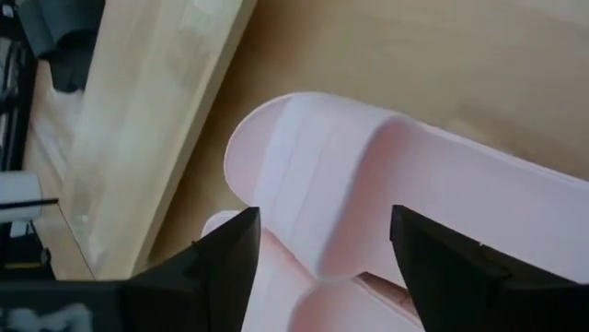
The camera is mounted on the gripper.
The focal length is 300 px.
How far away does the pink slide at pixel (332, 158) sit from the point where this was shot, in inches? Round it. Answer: ~6 inches
